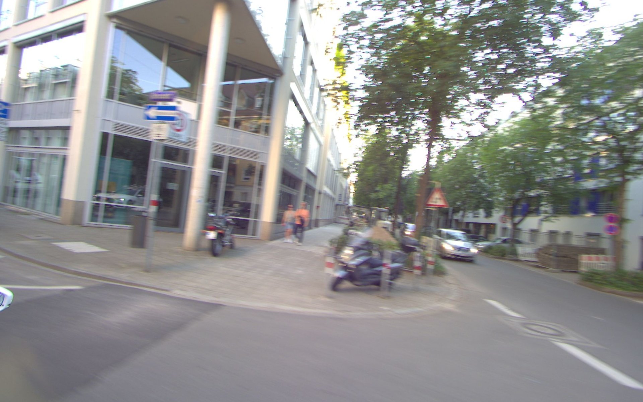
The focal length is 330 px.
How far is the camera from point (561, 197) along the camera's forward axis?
21.5m

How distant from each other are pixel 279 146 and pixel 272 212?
2.56m

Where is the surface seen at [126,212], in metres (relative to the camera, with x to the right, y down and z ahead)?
(-7.11, 0.09, 11.99)

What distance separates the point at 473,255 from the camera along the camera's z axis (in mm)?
17562

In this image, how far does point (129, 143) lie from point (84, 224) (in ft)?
9.47

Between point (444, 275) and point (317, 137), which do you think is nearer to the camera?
point (444, 275)

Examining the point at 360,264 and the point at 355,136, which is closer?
the point at 360,264

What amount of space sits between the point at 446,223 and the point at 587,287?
55816 mm

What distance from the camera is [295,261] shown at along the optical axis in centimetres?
938

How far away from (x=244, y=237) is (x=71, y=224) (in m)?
5.41

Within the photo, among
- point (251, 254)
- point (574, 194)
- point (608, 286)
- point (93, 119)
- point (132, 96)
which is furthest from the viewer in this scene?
point (574, 194)

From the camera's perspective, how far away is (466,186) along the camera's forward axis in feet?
113

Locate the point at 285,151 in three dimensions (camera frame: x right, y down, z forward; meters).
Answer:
(-1.73, -2.55, 15.05)

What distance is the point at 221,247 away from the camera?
8729 millimetres

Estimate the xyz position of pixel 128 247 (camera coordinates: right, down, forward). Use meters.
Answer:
(-4.74, 0.87, 8.04)

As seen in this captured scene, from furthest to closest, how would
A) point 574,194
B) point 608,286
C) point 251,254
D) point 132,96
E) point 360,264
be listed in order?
point 574,194, point 608,286, point 132,96, point 251,254, point 360,264

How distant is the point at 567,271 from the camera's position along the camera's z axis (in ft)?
61.7

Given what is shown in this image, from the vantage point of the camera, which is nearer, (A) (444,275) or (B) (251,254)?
(B) (251,254)

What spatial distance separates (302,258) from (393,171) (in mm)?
12651

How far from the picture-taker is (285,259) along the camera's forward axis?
9.55 metres

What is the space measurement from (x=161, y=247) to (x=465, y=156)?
33.5 metres

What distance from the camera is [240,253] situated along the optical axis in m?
9.28

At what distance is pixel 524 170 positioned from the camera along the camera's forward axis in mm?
23264
